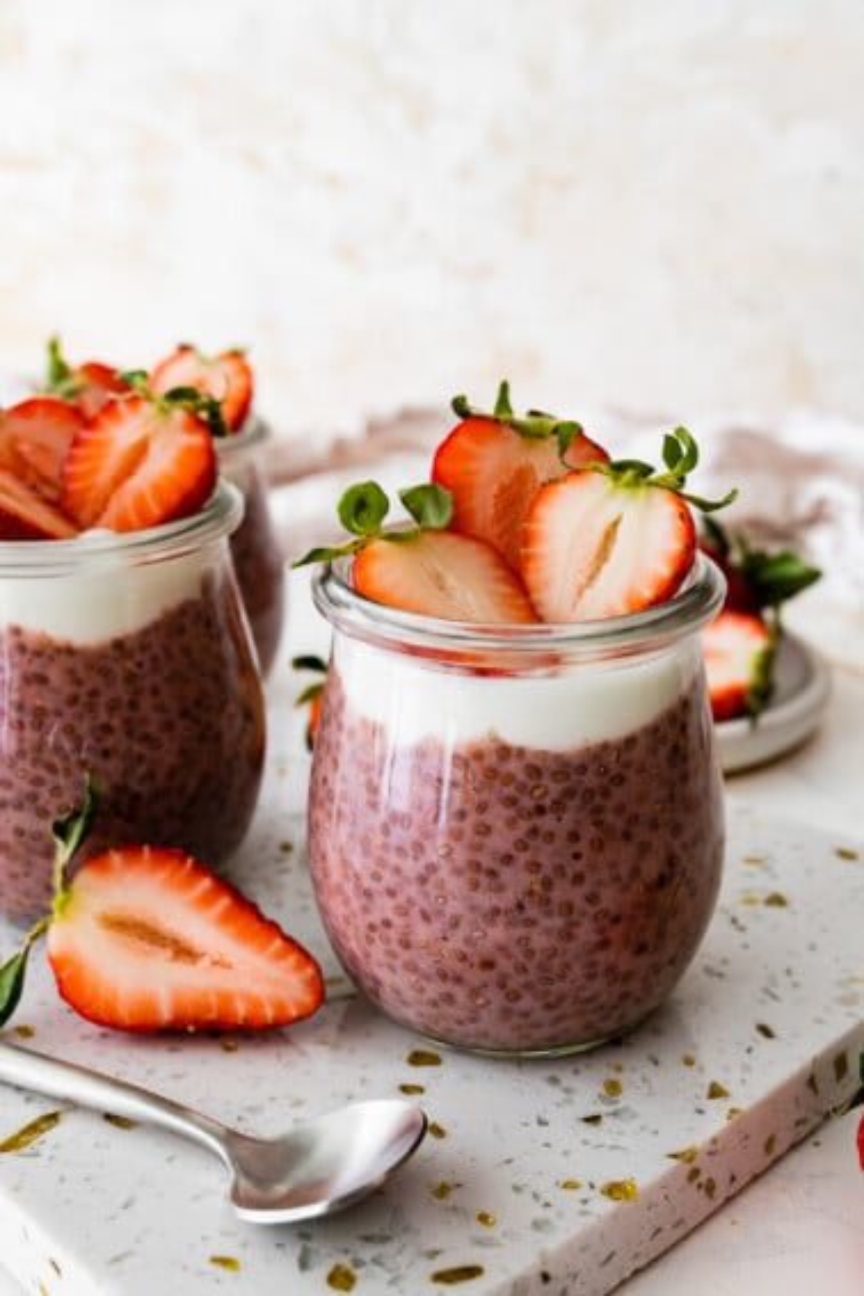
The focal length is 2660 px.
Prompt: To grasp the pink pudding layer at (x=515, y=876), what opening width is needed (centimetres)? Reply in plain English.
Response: To fit around the pink pudding layer at (x=515, y=876), the fingers should spread 7.0 cm.

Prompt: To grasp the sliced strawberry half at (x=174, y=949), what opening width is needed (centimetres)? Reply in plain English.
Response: To fit around the sliced strawberry half at (x=174, y=949), the fingers should spread 3.1 cm.

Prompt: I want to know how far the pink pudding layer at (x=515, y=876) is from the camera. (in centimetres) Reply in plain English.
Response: The pink pudding layer at (x=515, y=876) lies at roughly 45.6 cm from the camera.

